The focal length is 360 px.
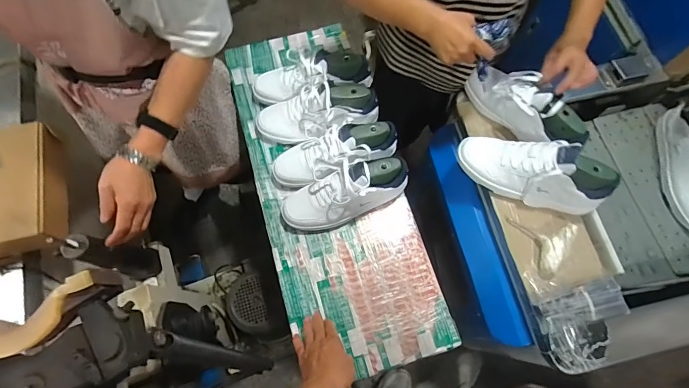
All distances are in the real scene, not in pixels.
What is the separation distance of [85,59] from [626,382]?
1.794m

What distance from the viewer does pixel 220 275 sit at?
1.171 metres

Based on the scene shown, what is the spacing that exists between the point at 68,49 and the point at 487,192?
2.539 feet

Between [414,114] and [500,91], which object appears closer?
[500,91]

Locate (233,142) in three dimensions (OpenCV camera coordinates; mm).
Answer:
(-282, -130, 918)

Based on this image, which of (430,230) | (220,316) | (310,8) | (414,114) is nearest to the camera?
(220,316)

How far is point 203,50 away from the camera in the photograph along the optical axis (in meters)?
0.579

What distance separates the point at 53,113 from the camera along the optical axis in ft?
3.057

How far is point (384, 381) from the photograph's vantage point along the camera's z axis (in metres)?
1.267

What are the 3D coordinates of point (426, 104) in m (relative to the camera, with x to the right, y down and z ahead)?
(0.253, -0.275, 1.112)

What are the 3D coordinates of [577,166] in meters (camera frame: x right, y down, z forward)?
(0.400, -0.047, 0.620)

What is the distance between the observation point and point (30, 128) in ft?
2.437

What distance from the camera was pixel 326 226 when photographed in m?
0.761

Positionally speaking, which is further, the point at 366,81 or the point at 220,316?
the point at 220,316

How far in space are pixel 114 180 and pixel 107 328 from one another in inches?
9.85

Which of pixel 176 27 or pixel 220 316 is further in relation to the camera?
pixel 220 316

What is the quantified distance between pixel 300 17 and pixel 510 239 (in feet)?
5.488

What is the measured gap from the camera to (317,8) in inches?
75.83

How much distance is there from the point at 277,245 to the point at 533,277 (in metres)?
0.511

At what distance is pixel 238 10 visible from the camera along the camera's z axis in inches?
73.66

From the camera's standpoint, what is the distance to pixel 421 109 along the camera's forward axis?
3.727 feet

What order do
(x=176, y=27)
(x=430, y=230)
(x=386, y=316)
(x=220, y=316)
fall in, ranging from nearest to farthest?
(x=176, y=27)
(x=386, y=316)
(x=220, y=316)
(x=430, y=230)
